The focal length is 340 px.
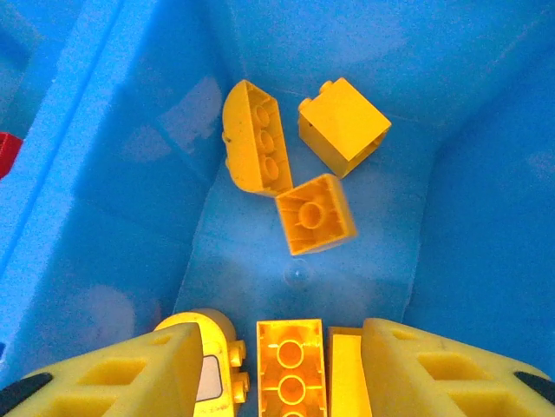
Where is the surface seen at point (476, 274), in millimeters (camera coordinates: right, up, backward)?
(74, -25, -126)

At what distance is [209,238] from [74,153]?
0.110 m

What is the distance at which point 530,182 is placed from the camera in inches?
4.27

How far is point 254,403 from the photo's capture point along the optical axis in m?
0.175

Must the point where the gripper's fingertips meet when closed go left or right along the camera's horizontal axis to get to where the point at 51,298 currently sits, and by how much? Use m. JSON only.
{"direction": "left", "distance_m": 0.065}

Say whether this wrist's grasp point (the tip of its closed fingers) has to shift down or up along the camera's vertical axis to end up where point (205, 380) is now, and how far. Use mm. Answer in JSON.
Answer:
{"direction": "down", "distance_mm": 42}

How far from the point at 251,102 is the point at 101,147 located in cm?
10.1

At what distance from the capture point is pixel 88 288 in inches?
4.36

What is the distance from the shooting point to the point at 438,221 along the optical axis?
176mm

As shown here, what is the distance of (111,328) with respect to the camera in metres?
0.131

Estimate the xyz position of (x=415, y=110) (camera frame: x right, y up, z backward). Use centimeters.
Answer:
(7.9, 5.6, -19.4)

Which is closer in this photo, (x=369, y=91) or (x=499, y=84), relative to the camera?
(x=499, y=84)

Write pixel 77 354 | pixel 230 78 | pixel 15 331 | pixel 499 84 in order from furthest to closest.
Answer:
1. pixel 230 78
2. pixel 499 84
3. pixel 77 354
4. pixel 15 331

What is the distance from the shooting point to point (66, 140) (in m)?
0.097

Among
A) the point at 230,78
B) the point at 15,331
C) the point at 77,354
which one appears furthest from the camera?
the point at 230,78

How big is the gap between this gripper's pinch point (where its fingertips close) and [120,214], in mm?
71

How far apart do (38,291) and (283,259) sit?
0.411ft

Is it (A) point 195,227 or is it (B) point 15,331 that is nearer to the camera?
(B) point 15,331

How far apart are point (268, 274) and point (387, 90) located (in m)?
0.122

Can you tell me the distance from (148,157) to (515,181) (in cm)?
13.3

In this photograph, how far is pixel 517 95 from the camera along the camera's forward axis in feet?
0.425

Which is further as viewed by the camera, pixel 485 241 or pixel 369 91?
pixel 369 91

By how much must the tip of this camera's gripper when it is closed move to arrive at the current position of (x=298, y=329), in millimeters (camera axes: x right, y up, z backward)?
(9, -24, -73)

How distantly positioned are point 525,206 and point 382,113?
11.5cm

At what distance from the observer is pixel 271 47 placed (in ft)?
0.582

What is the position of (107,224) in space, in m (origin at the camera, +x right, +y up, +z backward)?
(-0.057, -0.005, -0.113)

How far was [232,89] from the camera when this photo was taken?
7.37 inches
